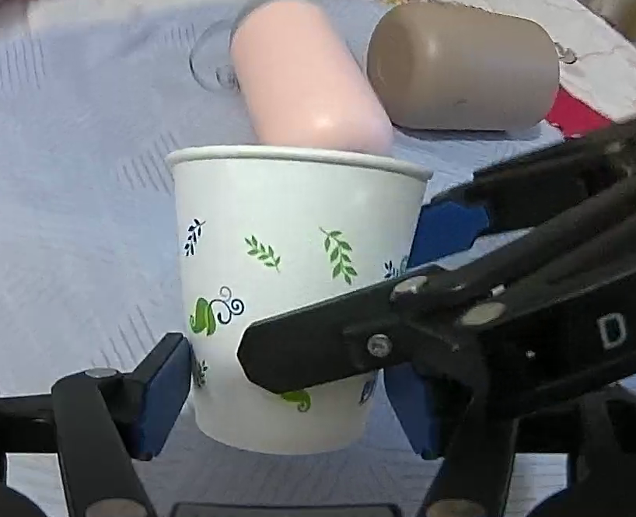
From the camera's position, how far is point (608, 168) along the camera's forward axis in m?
0.147

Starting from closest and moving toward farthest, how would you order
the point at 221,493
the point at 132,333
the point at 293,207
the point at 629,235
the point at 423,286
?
1. the point at 629,235
2. the point at 423,286
3. the point at 293,207
4. the point at 221,493
5. the point at 132,333

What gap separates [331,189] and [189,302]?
4.7 cm

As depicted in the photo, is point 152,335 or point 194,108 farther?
point 194,108

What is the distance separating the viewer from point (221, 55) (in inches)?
13.21

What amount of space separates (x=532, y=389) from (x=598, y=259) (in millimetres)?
23

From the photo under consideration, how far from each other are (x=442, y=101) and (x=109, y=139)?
0.180 meters

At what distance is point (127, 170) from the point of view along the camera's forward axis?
258 mm

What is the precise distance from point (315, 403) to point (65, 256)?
0.133 metres

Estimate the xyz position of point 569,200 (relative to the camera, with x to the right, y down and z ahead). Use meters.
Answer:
(0.077, -0.017, 0.166)

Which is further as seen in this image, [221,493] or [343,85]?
[343,85]

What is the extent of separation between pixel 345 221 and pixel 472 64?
0.696 feet

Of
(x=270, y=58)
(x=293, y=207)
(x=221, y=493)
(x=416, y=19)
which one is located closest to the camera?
(x=293, y=207)

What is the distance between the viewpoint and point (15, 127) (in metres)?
0.253

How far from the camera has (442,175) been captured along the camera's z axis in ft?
1.049

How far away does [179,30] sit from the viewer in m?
0.337

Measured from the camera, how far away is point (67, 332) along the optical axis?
201 mm

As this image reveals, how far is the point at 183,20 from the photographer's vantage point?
343mm

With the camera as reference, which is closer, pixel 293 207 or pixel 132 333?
pixel 293 207

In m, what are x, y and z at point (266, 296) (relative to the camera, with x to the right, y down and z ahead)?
(-0.012, 0.009, 0.134)

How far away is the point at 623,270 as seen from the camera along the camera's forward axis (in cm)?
7.9

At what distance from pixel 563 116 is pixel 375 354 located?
1.434ft

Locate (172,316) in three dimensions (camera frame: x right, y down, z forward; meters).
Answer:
(-0.056, 0.023, 0.220)
